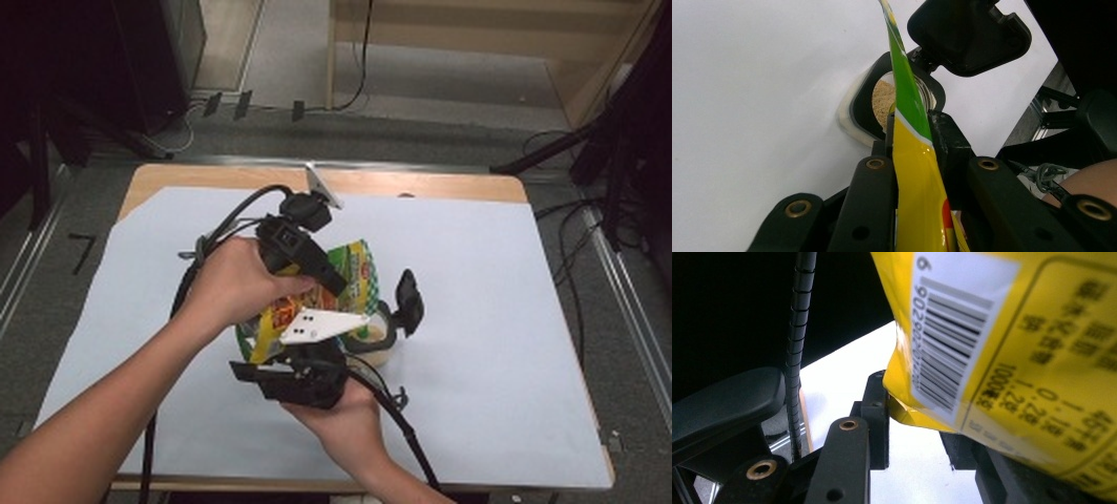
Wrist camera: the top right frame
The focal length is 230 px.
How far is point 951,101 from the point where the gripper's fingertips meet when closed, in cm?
22.1

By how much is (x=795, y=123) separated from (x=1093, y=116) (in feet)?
1.387

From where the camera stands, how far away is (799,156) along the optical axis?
0.235 meters

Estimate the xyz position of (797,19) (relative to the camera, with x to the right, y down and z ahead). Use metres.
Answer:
(-0.102, -0.112, 0.238)

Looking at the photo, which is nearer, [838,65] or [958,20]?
[958,20]

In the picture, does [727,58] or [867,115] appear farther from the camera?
[727,58]

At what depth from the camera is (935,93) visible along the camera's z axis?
20.8 cm

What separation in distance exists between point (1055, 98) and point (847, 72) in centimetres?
141.4

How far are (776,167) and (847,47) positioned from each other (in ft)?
0.494

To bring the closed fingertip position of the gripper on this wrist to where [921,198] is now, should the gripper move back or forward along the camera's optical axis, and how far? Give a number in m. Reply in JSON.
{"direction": "back", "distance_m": 0.042}

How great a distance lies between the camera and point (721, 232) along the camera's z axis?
20.6 cm

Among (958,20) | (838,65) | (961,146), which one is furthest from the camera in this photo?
(838,65)

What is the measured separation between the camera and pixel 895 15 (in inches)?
11.25

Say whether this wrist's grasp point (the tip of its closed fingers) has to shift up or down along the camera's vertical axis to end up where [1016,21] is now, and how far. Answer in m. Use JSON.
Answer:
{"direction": "up", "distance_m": 0.067}

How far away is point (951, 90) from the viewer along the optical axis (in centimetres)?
31.8

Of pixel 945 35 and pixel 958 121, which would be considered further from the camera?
pixel 958 121

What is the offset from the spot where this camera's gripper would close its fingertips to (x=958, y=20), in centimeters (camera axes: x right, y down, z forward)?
(3.4, -7.5, 4.6)

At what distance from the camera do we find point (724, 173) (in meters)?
0.208

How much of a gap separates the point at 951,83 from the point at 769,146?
0.238 meters

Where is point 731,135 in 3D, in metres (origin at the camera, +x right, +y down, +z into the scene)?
(-0.152, 0.008, 0.211)

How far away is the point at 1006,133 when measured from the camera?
35.9 cm

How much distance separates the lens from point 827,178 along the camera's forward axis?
0.808ft

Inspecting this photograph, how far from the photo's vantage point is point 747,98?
8.54 inches

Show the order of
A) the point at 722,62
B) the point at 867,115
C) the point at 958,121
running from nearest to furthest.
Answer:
1. the point at 867,115
2. the point at 722,62
3. the point at 958,121

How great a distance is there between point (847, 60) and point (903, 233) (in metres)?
0.228

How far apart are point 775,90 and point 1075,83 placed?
1.568 meters

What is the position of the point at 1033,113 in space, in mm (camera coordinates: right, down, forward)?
(851, -75, 1387)
